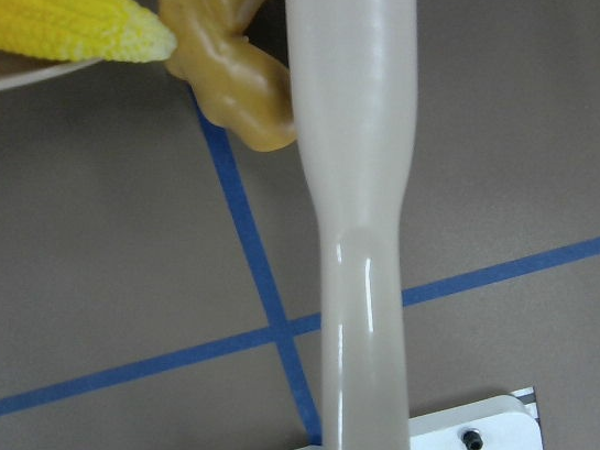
Looking at the surface at x=477, y=150 and the surface at x=116, y=397, what sits nearer the lens is the surface at x=477, y=150.
As far as I can tell, the surface at x=11, y=303 is 0.263 meters from the camera.
In terms of distance to the camera, between the surface at x=513, y=157 and the surface at x=509, y=366 the larger belongs to the surface at x=509, y=366.
